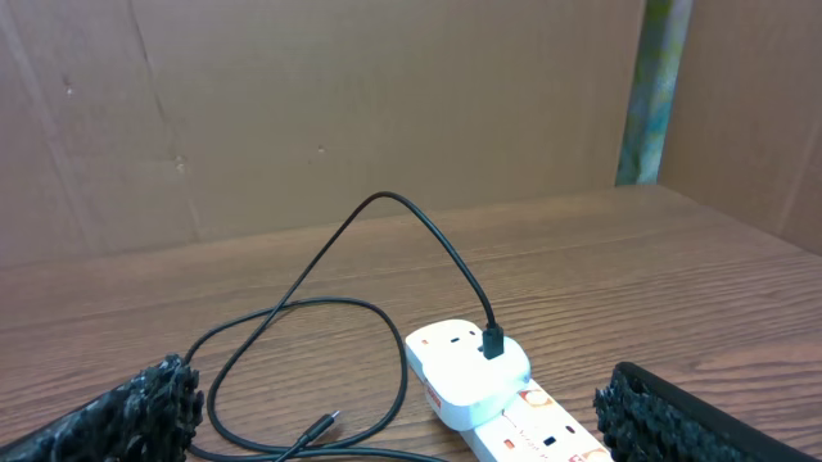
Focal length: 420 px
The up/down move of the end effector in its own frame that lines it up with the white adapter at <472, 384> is 0.127 metres down.
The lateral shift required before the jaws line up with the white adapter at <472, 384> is 0.040 metres right.
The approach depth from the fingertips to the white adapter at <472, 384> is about 0.127 metres.
